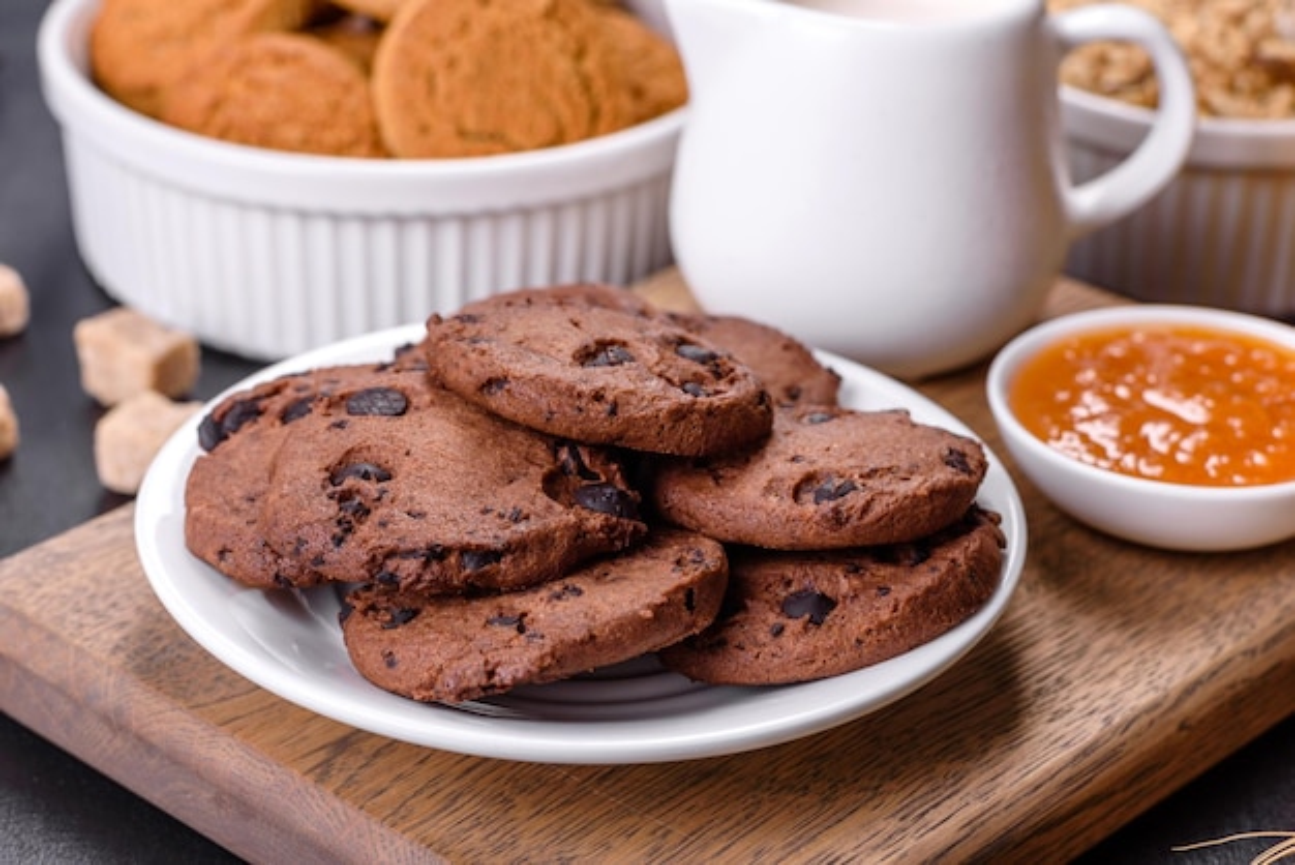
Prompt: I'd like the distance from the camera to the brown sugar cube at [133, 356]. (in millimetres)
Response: 593

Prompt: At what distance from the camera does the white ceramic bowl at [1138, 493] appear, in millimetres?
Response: 506

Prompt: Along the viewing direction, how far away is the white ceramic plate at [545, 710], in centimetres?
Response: 45.1

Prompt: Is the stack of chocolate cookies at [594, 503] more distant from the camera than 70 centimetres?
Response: no

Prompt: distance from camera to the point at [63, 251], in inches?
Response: 27.2

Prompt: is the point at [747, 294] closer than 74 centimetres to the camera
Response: yes

